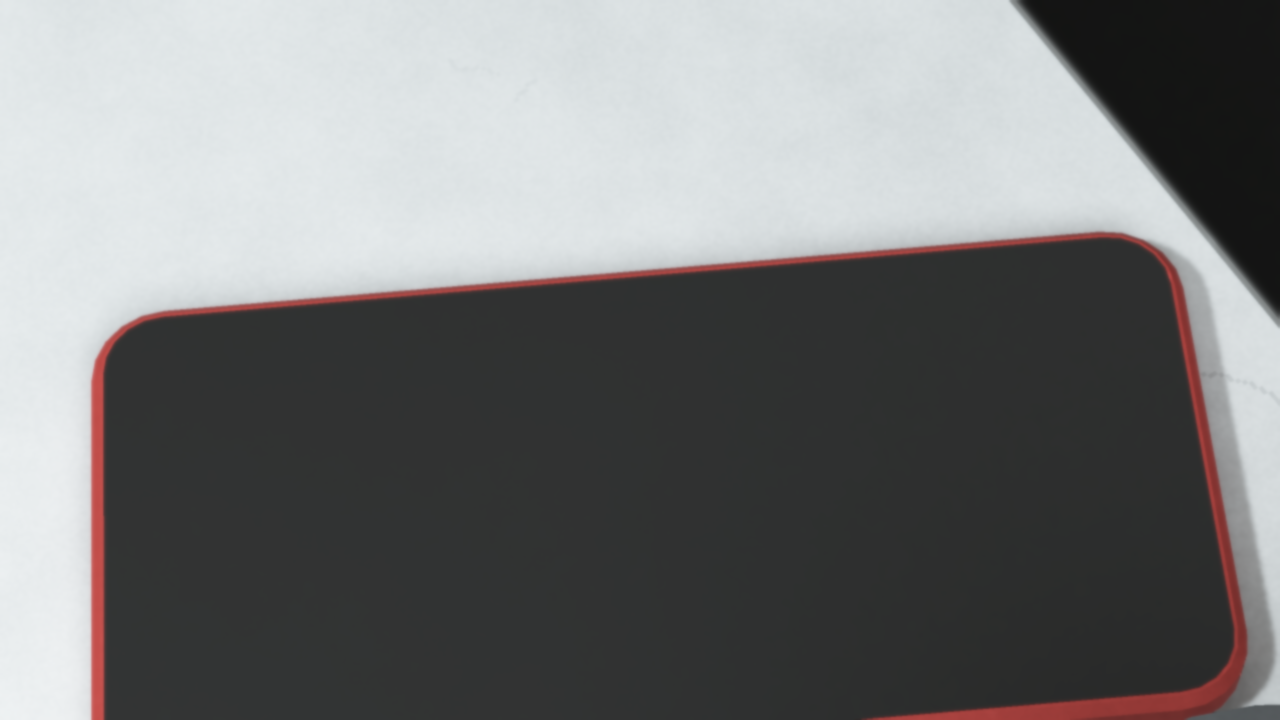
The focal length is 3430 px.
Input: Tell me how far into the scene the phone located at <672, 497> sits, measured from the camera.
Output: About 48.6 cm
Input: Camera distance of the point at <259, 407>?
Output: About 49.5 cm
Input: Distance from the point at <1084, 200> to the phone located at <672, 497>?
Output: About 8.3 cm
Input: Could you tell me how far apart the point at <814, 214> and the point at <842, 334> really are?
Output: About 2.7 cm
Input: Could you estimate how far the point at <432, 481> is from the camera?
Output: About 48.8 cm
